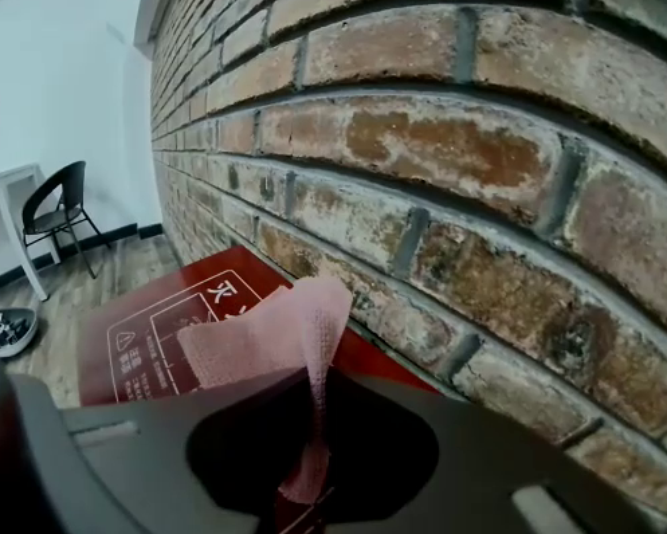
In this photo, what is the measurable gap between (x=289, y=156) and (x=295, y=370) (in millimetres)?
168

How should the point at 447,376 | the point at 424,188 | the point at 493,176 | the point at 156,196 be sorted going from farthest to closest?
the point at 156,196 > the point at 447,376 > the point at 424,188 > the point at 493,176

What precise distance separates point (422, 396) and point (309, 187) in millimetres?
158

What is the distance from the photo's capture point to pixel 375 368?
0.395ft

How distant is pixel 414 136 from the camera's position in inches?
3.81

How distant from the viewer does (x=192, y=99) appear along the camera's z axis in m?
0.282

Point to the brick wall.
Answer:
(495, 137)

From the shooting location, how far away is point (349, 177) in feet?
0.436

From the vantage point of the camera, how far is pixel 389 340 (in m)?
0.153

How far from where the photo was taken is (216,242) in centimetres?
37.4

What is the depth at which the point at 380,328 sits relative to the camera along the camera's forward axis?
156 mm

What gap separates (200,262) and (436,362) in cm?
23.8

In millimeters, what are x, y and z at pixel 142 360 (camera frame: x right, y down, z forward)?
(-129, 64, 97)

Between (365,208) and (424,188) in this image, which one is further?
(365,208)

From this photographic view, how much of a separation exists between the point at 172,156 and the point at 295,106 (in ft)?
2.175

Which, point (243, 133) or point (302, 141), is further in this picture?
point (243, 133)

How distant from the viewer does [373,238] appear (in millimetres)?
136

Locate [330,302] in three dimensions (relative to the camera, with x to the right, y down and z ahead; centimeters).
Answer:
(-0.1, 1.9, 10.6)
